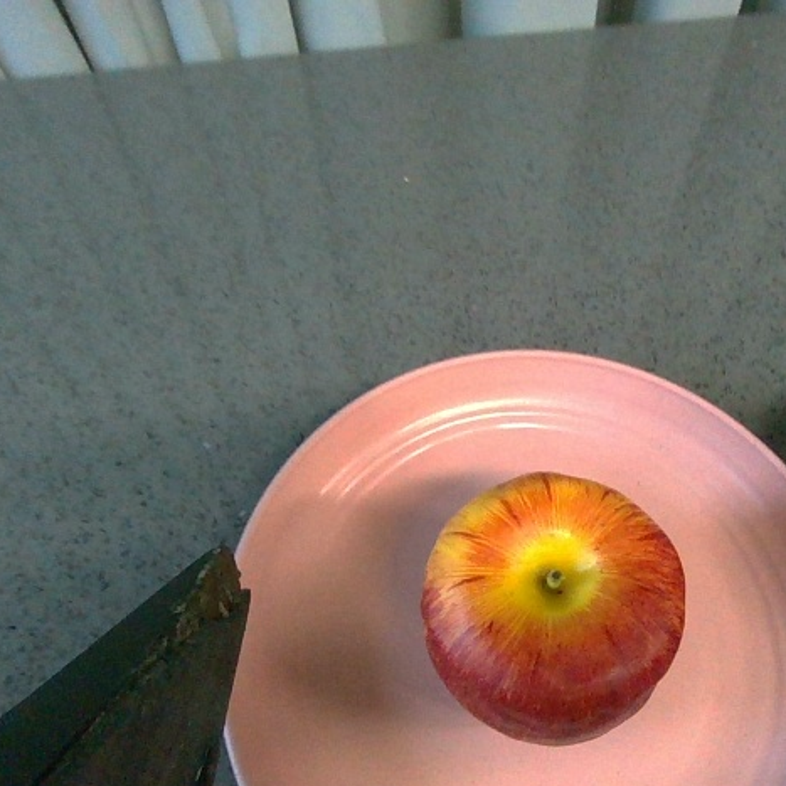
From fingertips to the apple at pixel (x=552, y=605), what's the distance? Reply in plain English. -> The apple at pixel (x=552, y=605) is located 2.7 in from the end effector's fingertips.
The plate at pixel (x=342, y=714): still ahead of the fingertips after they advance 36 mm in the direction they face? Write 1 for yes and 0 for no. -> 1
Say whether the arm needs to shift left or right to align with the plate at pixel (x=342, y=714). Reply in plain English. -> In this image, the plate at pixel (x=342, y=714) sits on the gripper's left.
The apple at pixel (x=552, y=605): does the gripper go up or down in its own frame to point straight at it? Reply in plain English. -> In the gripper frame, pointing straight at the apple at pixel (x=552, y=605) requires the gripper to move down.
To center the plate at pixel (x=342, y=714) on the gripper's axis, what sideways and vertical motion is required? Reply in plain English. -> To line the gripper up with the plate at pixel (x=342, y=714) in its own frame, it should move 1.6 in to the left and 4.4 in down.
